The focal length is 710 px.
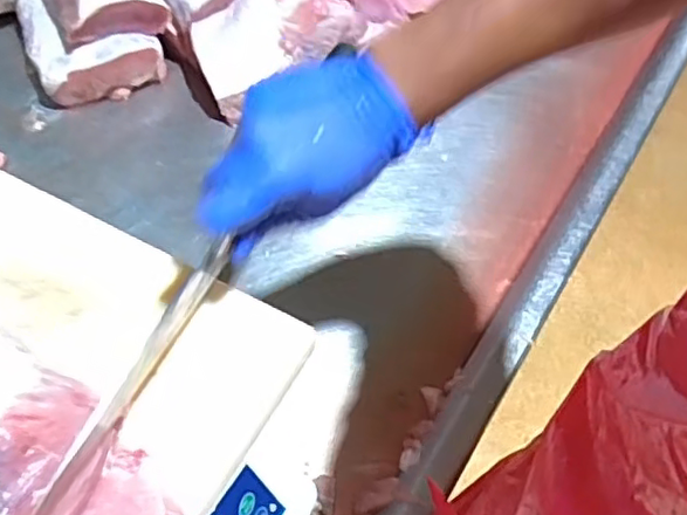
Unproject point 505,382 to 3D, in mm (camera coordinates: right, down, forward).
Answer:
(142, 111, 623)

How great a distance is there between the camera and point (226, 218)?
1.308 feet

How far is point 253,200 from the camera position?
0.40 meters

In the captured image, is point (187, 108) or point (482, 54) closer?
point (482, 54)

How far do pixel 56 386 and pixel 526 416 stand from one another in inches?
53.08

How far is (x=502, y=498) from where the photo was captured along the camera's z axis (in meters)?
0.37

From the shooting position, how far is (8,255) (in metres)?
0.49

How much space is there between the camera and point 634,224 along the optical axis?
6.403 ft

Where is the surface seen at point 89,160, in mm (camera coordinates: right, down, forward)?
(-278, -103, 791)

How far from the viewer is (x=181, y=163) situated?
31.43 inches

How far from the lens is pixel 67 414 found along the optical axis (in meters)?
0.38

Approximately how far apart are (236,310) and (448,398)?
25.4cm

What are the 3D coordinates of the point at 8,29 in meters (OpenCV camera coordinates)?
(-0.419, -0.280, 0.923)

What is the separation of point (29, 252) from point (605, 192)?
57.3 cm

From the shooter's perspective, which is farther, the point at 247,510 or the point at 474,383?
the point at 474,383

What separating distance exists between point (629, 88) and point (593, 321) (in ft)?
3.07

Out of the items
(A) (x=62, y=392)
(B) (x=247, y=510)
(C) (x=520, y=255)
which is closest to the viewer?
(A) (x=62, y=392)

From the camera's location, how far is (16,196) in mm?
519

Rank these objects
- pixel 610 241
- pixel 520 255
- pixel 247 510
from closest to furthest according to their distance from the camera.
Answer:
pixel 247 510, pixel 520 255, pixel 610 241

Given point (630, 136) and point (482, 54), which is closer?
point (482, 54)

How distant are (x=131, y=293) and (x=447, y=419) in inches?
11.57

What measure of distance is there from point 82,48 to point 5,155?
14.5 centimetres

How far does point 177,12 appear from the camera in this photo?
83.9 cm
